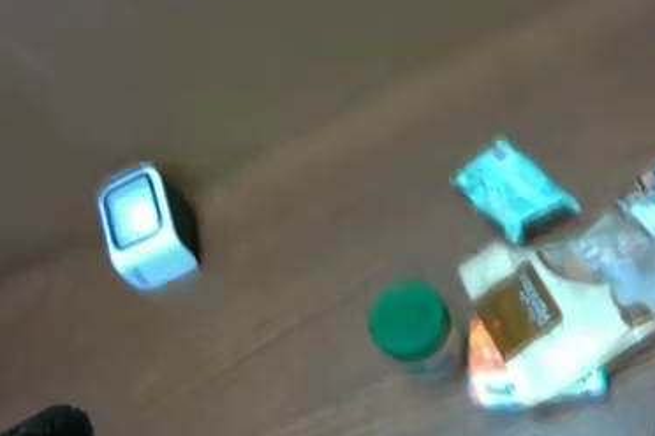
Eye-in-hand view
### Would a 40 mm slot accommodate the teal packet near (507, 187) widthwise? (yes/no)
No.

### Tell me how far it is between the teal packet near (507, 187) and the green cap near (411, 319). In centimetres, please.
18.3

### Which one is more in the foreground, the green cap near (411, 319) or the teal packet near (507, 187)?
green cap

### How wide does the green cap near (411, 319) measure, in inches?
2.5

